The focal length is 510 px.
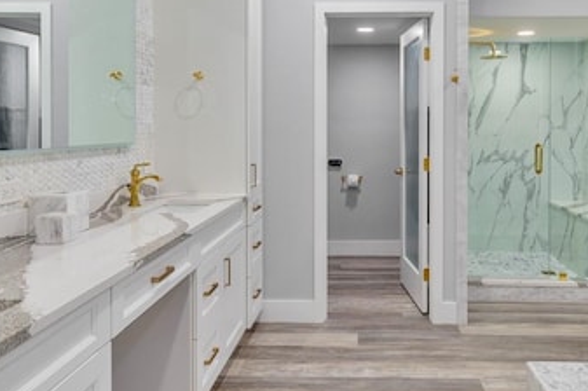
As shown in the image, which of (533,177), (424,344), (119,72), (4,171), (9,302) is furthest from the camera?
(533,177)

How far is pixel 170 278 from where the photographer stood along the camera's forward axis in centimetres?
200

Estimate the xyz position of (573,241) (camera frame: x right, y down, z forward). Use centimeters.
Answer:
(246, 41, 433)

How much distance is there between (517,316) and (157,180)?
2546mm

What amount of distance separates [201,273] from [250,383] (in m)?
0.78

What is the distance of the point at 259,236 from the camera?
3385 millimetres

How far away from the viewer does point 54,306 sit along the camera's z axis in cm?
122

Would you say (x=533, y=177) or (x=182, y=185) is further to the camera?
(x=533, y=177)

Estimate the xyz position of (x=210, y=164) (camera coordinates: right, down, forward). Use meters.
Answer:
(-0.48, -0.19, 3.09)

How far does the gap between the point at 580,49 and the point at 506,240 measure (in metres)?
1.91

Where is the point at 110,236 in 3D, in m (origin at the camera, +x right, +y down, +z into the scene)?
(-0.66, 0.14, 2.00)

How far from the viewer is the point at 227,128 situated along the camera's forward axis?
10.0 feet

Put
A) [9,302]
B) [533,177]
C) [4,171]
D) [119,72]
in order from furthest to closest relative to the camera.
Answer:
[533,177] > [119,72] > [4,171] > [9,302]

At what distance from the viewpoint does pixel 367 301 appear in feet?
12.9

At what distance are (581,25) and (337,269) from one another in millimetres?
2950

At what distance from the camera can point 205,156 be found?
10.1 feet

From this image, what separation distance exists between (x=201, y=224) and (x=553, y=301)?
290cm

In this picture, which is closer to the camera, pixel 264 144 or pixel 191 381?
pixel 191 381

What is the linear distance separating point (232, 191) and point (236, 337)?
0.80 m

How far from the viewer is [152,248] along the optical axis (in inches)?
69.6

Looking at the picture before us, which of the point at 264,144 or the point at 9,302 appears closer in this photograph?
the point at 9,302

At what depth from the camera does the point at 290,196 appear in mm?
3454

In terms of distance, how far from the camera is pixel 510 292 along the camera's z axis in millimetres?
3845
